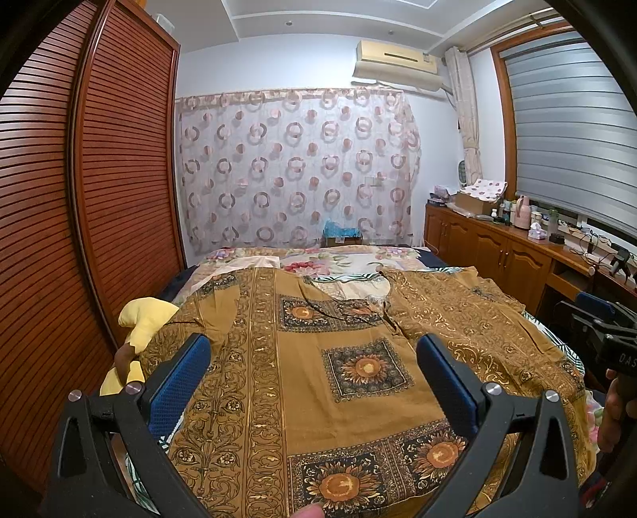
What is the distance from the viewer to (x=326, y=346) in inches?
13.22

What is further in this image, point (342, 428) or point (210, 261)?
point (210, 261)

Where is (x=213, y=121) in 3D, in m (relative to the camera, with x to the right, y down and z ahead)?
(-0.877, -1.292, 1.787)

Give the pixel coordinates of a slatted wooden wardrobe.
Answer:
(80, 199)

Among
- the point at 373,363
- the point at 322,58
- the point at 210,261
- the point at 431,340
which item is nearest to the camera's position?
the point at 431,340

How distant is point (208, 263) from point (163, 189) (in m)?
0.48

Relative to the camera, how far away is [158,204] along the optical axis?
99.8 cm

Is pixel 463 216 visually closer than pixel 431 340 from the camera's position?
No

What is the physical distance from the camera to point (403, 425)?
20.3cm

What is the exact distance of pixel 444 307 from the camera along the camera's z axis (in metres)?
0.41

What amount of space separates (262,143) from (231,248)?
1.03 meters

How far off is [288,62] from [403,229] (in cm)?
193.5

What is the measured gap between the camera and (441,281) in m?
0.51

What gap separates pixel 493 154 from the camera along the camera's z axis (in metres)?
1.53

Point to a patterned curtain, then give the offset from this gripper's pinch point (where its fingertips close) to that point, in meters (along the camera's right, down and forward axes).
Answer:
[295,167], offset (-0.143, -0.899, 1.896)

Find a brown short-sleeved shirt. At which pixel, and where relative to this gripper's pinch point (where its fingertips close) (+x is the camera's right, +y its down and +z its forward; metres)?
(319, 359), offset (0.010, 0.087, 0.180)

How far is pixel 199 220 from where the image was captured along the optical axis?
82.63 inches

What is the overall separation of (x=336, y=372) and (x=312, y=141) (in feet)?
6.78

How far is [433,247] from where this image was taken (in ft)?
7.12

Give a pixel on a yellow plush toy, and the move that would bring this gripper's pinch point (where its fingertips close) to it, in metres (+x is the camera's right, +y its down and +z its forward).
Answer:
(139, 323), offset (-0.389, 0.093, 0.318)

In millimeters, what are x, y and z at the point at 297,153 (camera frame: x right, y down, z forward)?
(-123, -987, 1984)
